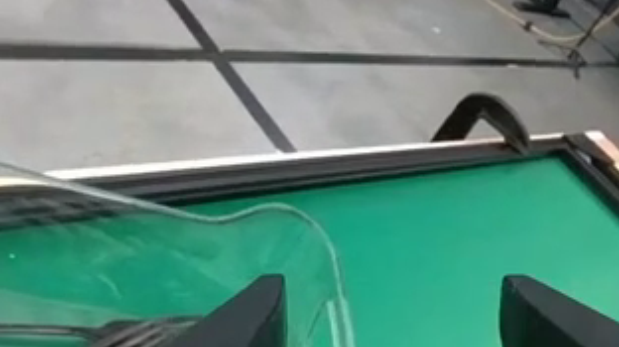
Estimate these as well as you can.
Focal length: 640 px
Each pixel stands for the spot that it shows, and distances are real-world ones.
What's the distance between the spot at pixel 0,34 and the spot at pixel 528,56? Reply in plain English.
roughly 9.3 feet
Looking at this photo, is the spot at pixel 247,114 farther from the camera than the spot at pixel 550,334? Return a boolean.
True
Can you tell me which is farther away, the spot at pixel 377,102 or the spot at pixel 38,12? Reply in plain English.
Probably the spot at pixel 377,102.
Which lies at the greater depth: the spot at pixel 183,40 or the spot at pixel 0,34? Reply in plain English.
My answer is the spot at pixel 183,40.
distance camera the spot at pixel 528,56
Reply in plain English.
12.2 feet or so.
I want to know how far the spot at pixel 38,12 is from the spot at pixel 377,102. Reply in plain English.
Somewhere around 4.1 feet.
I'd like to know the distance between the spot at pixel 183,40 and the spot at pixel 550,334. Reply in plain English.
Just about 7.5 feet.
